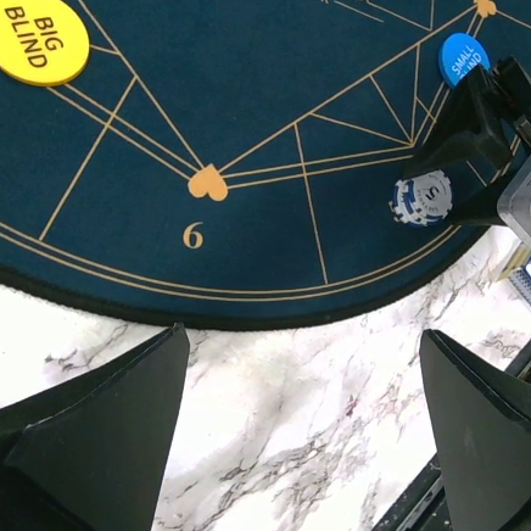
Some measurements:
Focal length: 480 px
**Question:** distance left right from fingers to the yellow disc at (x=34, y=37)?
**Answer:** That's 147 millimetres left.

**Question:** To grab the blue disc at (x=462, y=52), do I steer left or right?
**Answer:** Right, as far as I can tell.

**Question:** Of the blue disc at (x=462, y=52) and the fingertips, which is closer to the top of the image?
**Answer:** The blue disc at (x=462, y=52) is nearer the top of the image than the fingertips.

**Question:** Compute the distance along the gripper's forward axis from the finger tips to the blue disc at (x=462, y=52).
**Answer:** Estimated 303 millimetres.

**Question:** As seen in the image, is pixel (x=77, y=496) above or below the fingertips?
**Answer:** In the image, pixel (x=77, y=496) is below the fingertips.

